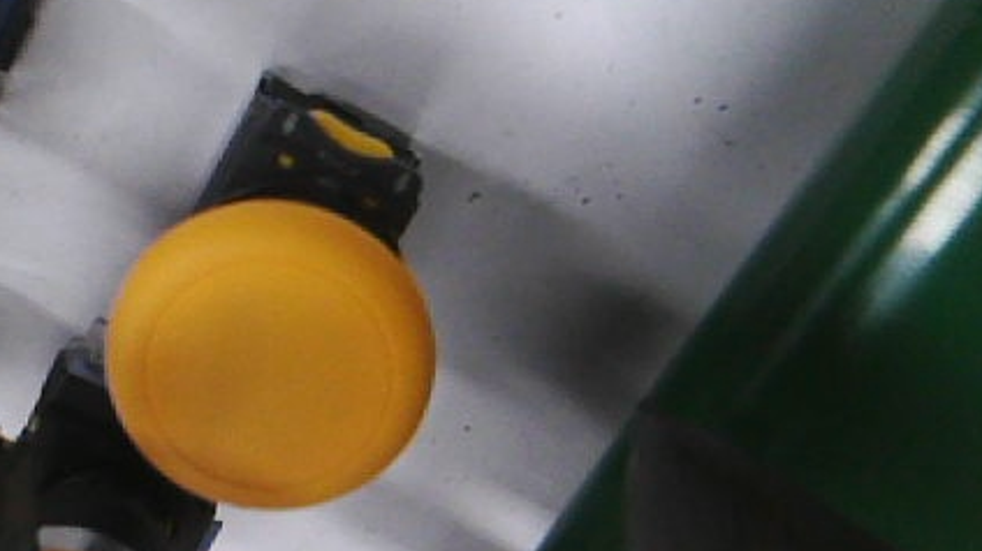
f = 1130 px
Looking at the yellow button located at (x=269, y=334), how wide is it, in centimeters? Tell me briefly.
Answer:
Roughly 3.8 centimetres.
